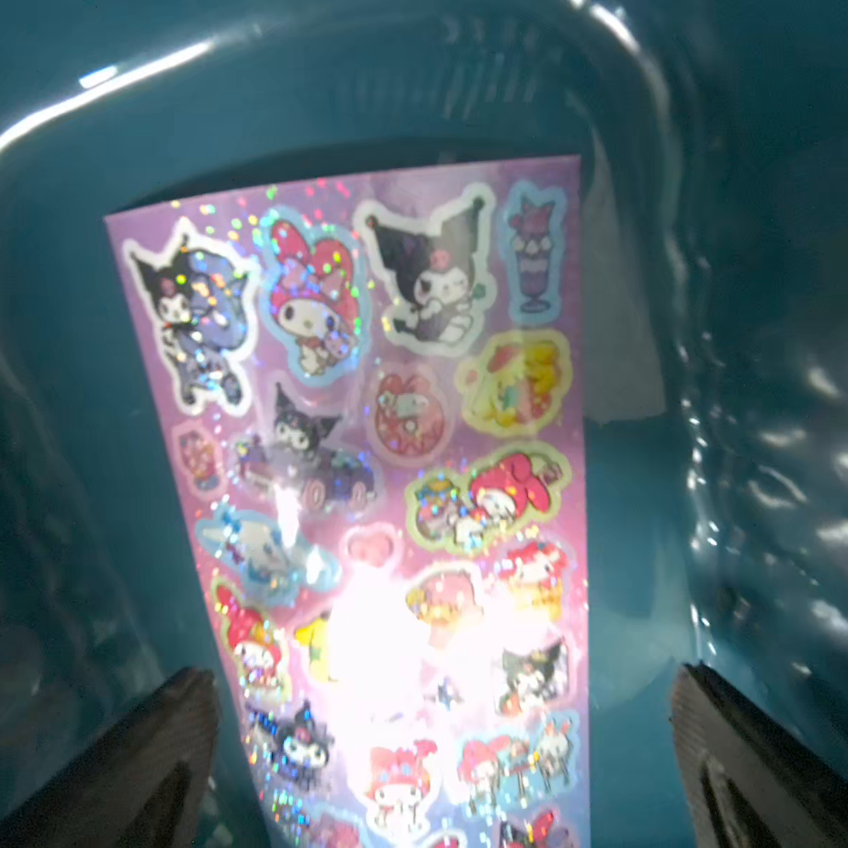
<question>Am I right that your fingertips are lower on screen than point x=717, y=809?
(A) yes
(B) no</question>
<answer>B</answer>
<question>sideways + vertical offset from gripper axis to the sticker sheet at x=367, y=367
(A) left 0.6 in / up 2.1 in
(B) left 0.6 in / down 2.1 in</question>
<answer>A</answer>
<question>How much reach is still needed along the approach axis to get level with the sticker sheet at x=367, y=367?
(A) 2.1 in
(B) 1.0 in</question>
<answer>B</answer>
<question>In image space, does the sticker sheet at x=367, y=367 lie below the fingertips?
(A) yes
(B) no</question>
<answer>B</answer>
